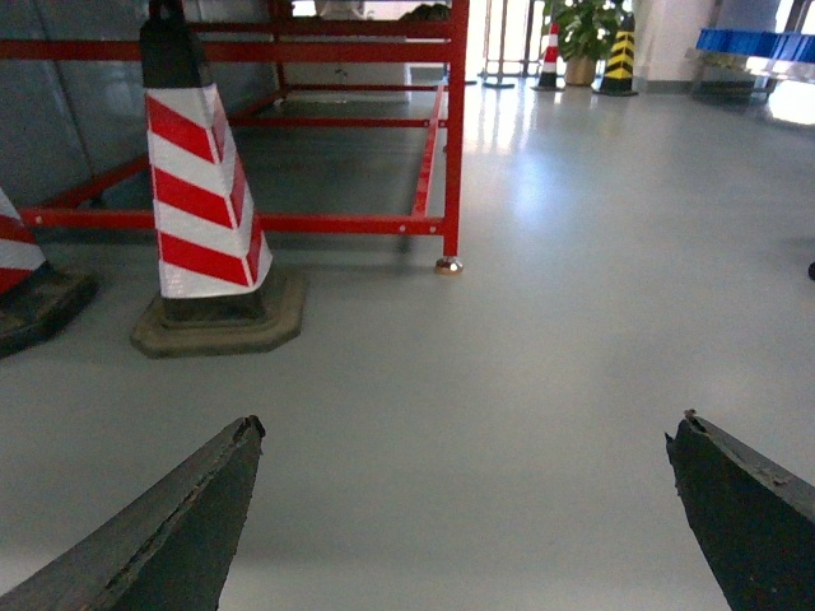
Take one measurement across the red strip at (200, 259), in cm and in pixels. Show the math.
Real size ≈ 17.6 cm
Endpoints: (160, 246), (244, 274)
Size in the image = √((244 - 160)² + (274 - 246)²) = 89 px
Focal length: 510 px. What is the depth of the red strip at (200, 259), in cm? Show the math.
Depth = focal length · real size / size in the image = 510 · 17.6 / 89 = 100.9 cm
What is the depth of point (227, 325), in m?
1.14
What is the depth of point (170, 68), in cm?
93.0
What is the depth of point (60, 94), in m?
1.73
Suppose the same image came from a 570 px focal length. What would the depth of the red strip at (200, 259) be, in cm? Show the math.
Depth = focal length · real size / size in the image = 570 · 17.6 / 89 = 112.7 cm
